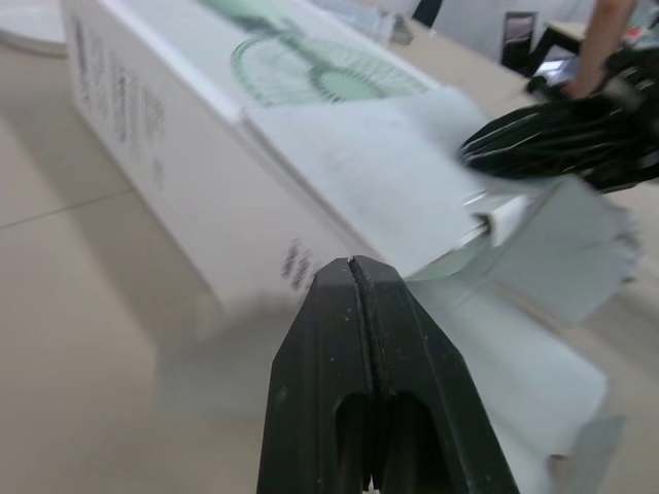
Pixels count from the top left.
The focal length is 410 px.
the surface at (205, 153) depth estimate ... 161 mm
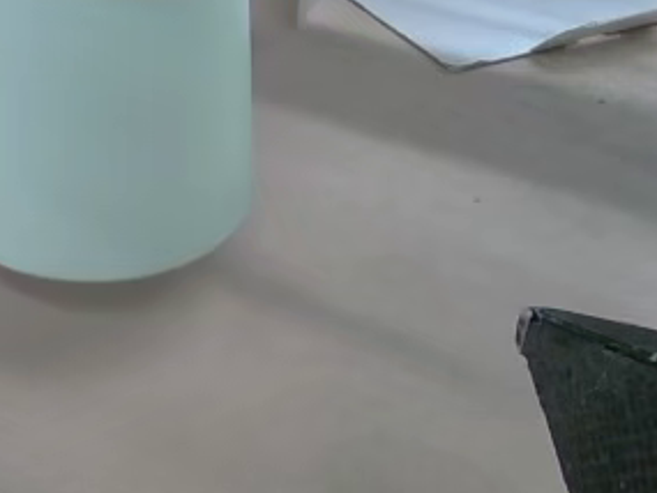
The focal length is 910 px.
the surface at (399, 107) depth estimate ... 320 mm
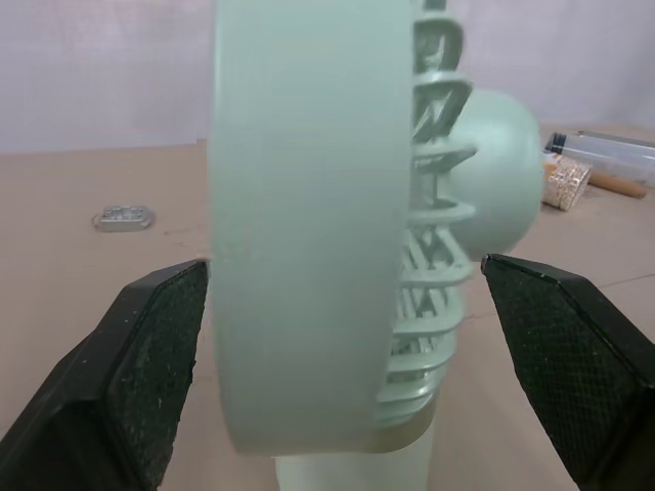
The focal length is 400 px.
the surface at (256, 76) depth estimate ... 60 mm
